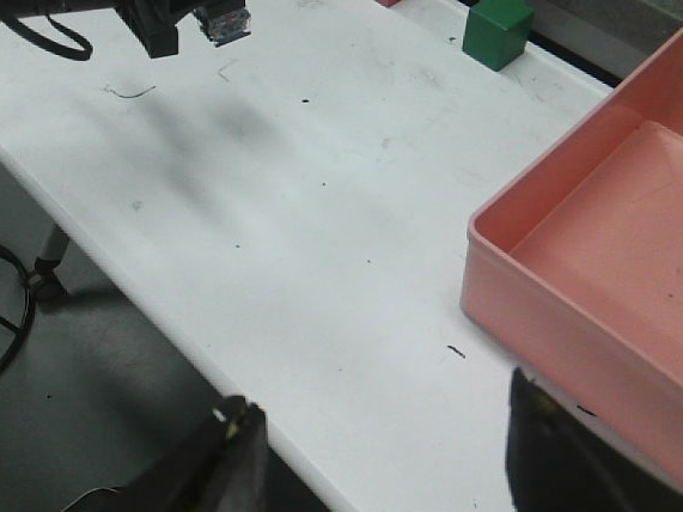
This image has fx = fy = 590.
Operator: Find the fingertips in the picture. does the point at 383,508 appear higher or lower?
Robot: Lower.
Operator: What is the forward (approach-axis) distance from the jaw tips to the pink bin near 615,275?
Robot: Approx. 34.7 centimeters.
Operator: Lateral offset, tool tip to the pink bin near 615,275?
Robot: Right: 18.9 centimeters.
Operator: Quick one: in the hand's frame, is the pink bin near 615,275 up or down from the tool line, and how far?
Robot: Down: 9.7 centimeters.
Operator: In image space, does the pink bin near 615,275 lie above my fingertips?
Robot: Yes.
